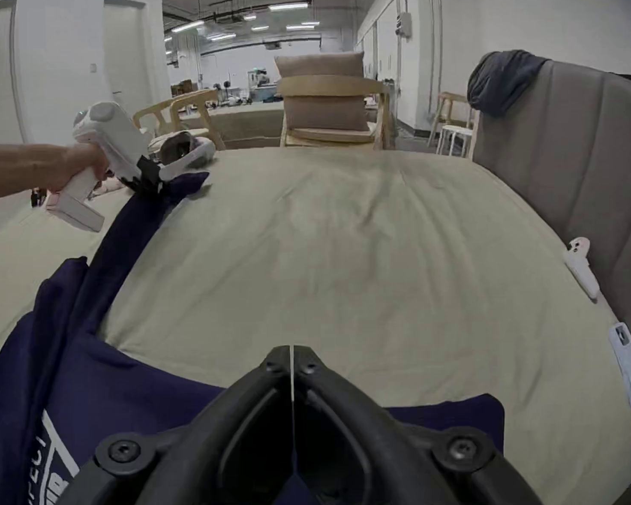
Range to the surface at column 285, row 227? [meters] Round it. roughly 0.4 m
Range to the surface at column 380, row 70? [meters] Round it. roughly 4.2 m
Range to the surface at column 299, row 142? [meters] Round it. roughly 1.2 m
